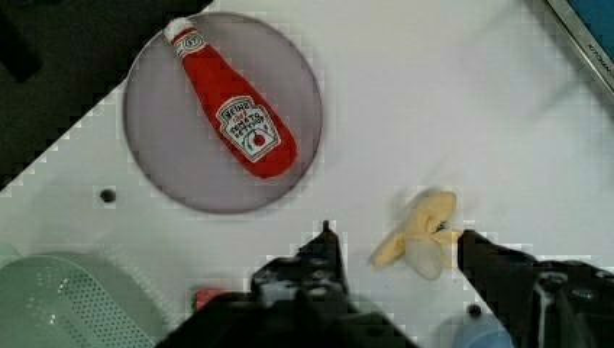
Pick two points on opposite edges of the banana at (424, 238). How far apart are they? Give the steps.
True size ≈ 7.9 cm
Edges: (407, 222), (450, 263)
Size in the image = √((450 − 407)² + (263 − 222)²) = 59 px
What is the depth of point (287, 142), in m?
0.51
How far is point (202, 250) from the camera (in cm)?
54.7
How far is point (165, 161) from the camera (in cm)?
54.4
